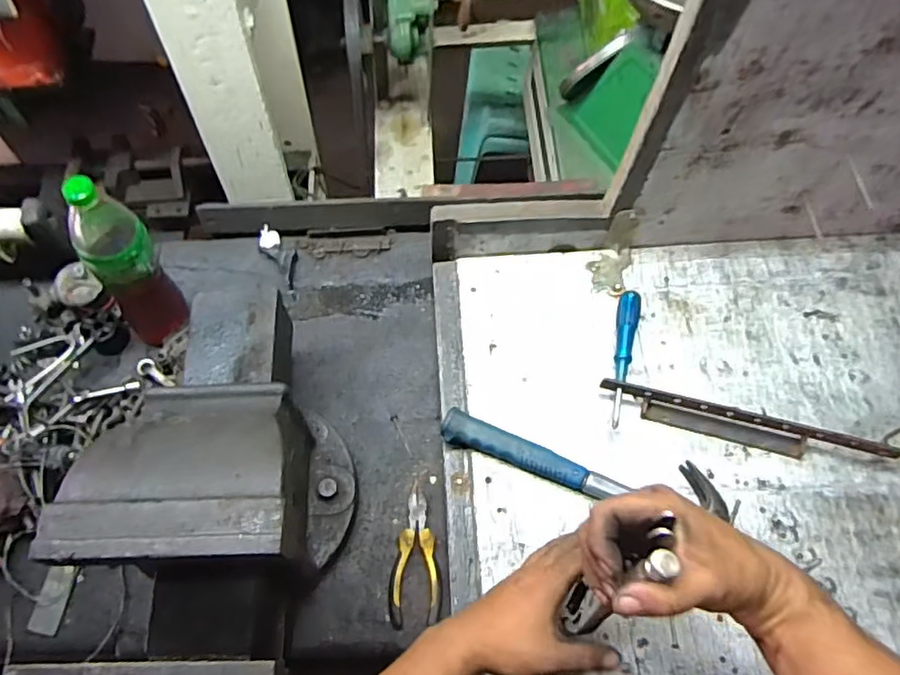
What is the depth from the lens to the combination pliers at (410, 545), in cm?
69.9
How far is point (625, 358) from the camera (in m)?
0.729
